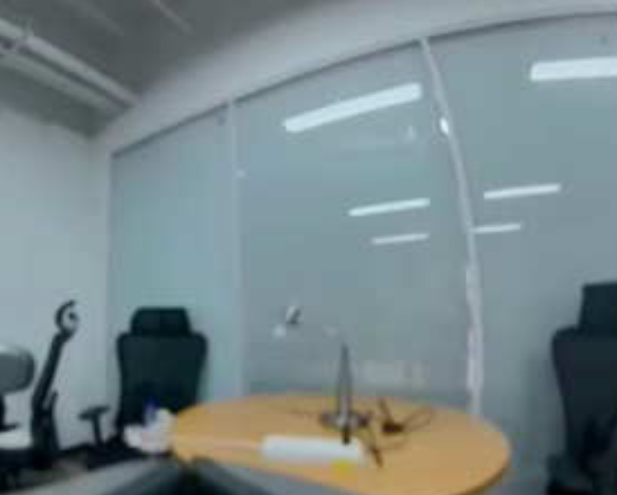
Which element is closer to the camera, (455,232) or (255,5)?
(455,232)

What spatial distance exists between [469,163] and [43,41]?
7.777 feet

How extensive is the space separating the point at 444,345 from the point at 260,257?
945mm

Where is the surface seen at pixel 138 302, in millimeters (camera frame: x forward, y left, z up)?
(1964, 1074, -344)

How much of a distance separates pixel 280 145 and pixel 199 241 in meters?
0.700

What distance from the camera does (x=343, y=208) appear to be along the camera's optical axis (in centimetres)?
165.8

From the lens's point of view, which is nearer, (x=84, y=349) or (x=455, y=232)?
(x=455, y=232)

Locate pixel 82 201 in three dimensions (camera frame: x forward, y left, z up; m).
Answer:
(2.144, 1.634, 0.401)

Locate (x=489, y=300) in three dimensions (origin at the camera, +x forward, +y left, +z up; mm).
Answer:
(1389, -737, -191)

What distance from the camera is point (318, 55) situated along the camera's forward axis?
72.98 inches

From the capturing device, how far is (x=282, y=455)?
698mm

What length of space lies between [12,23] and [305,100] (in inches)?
69.71

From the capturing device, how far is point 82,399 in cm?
177.5

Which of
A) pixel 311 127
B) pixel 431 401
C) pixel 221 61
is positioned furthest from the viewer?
pixel 221 61

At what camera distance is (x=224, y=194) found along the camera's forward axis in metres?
1.892

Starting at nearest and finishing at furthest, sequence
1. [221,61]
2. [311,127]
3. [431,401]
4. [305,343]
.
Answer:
1. [431,401]
2. [305,343]
3. [311,127]
4. [221,61]

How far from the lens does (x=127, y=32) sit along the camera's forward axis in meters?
2.402

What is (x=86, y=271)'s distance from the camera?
2.045m

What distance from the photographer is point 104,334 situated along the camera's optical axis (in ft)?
6.759

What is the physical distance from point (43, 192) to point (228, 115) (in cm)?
137.5

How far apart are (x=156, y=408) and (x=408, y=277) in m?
1.364

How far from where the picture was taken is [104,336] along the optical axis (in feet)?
6.745

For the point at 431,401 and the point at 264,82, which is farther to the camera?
the point at 264,82
